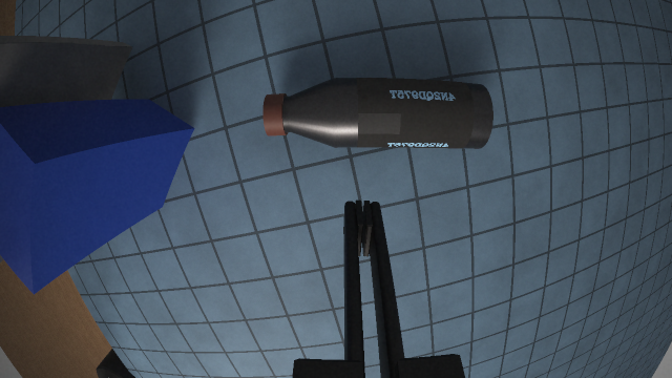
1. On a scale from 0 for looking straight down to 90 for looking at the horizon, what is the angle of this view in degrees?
About 15°.
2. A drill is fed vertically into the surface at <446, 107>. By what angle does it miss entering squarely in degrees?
About 11°.
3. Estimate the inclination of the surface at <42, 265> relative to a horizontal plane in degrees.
About 90°.
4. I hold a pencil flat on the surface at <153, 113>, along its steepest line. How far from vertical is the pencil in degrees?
About 0°.
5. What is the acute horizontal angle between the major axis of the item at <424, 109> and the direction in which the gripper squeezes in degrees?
About 2°.
